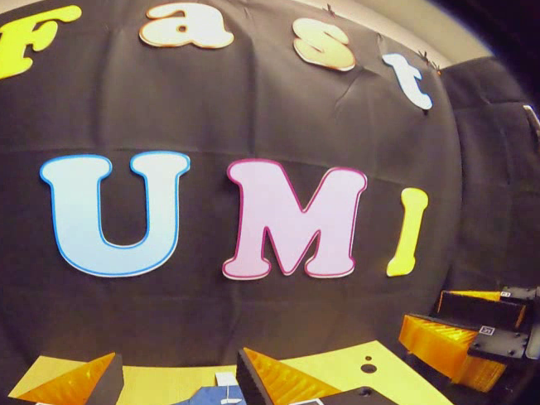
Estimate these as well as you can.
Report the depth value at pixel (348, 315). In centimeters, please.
77.1
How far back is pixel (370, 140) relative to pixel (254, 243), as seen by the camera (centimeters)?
9.6
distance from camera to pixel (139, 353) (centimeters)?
54.2
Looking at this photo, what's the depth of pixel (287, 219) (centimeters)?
63.2
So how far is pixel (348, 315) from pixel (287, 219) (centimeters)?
44.2
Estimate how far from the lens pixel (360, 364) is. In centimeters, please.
63.1
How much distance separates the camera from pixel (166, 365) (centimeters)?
57.2
